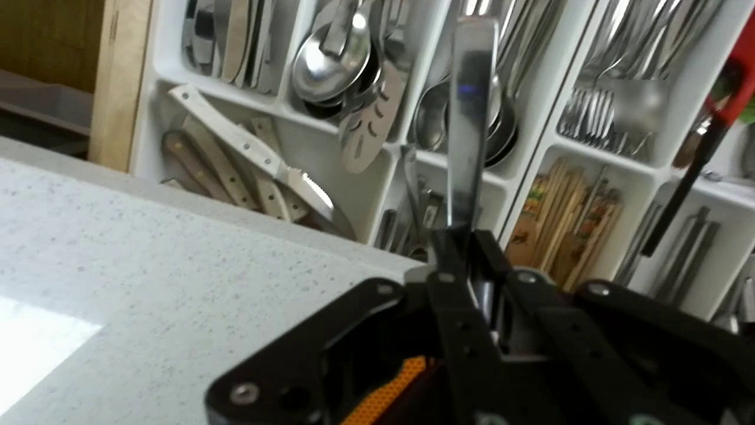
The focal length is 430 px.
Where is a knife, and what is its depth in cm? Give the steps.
Pixel: (242, 140)
Endpoints: (182, 85), (355, 237)
Size in pixels = sqrt((355 - 182)^2 + (237 - 85)^2) = 230 px
True size: about 22.2 cm
Depth = focal length * true size / size in pixels = 430 * 22.2 / 230 = 41.5 cm
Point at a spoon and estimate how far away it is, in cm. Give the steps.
Pixel: (326, 72)
Endpoints: (315, 30), (362, 71)
Size in pixels = sqrt((362 - 315)^2 + (71 - 30)^2) = 62 px
True size: about 5.8 cm
Depth = focal length * true size / size in pixels = 430 * 5.8 / 62 = 40.2 cm
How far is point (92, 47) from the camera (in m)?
1.108
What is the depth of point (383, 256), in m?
0.344
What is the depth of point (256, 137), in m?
0.439
